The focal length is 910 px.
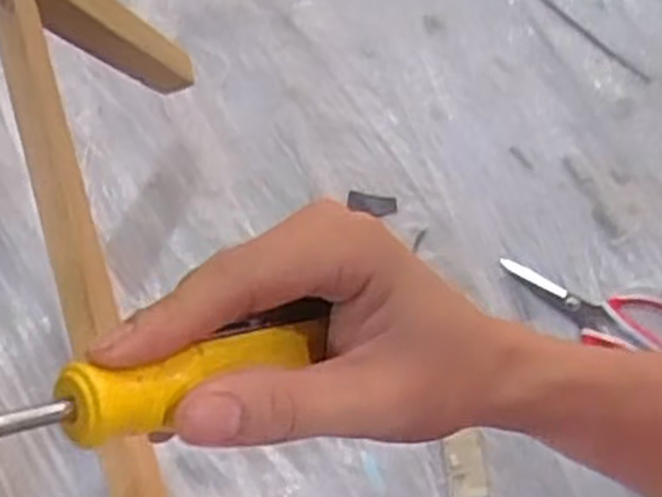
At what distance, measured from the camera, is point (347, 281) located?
0.278 meters

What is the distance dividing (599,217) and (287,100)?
1.060ft

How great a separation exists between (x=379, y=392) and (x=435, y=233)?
22.99 inches

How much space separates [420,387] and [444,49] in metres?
0.694

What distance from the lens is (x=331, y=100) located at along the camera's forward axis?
0.916 meters

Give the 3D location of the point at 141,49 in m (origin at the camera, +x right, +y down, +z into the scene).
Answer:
(-0.149, -0.156, 0.737)

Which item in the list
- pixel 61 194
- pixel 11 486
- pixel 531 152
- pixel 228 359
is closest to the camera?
pixel 228 359

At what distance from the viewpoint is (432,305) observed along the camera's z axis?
0.291 meters

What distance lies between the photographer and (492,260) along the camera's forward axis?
2.763 feet

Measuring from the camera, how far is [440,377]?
0.286 metres

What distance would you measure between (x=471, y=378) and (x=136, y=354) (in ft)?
0.367

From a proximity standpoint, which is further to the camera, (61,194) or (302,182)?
(302,182)

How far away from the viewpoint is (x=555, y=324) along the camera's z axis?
0.818 m

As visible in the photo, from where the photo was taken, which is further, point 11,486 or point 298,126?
point 298,126

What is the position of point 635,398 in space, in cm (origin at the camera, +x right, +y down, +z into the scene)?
(11.8, 5.8, 34.5)

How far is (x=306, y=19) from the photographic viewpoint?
94.2 centimetres

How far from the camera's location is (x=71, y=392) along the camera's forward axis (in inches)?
9.89

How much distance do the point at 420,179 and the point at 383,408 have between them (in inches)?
24.33

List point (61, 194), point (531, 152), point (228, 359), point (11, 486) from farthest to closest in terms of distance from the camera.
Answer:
1. point (531, 152)
2. point (11, 486)
3. point (61, 194)
4. point (228, 359)

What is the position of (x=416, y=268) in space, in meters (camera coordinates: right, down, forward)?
(0.028, 0.007, 0.293)

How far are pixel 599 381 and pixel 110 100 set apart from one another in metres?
0.689

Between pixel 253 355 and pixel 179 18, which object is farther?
pixel 179 18

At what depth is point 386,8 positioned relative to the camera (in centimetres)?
94.3
